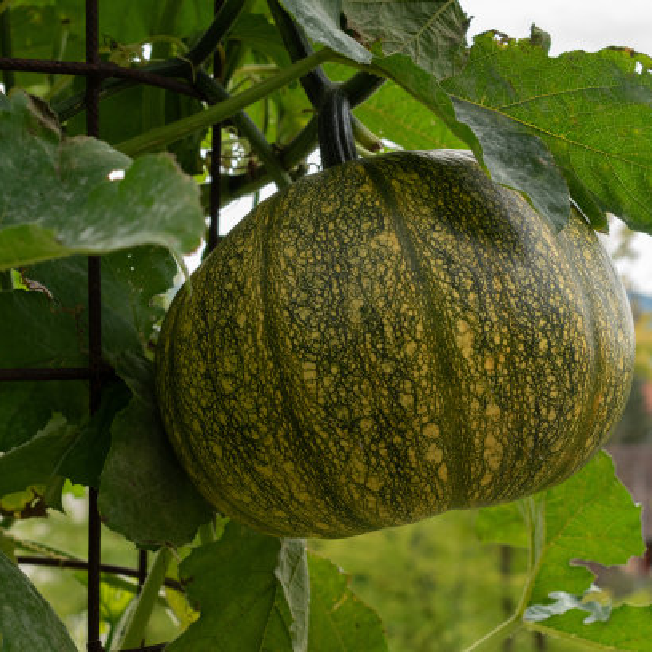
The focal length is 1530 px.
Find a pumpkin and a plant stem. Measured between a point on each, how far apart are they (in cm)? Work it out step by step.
Pumpkin: at (390, 349), depth ≈ 82.1 cm
Plant stem: at (222, 107), depth ≈ 87.9 cm
Difference across the image ≈ 16.8 cm
Depth difference = 87.9 − 82.1 = 5.8 cm
Distance = √(difference across the image² + depth difference²) = √(16.8² + 5.8²) = 17.8 cm
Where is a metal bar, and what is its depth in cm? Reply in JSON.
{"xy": [83, 71], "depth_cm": 84.3}
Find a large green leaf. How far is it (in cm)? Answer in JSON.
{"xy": [596, 130], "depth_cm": 86.6}
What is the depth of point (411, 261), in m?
0.839
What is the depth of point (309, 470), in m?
0.844
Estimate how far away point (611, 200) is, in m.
0.889
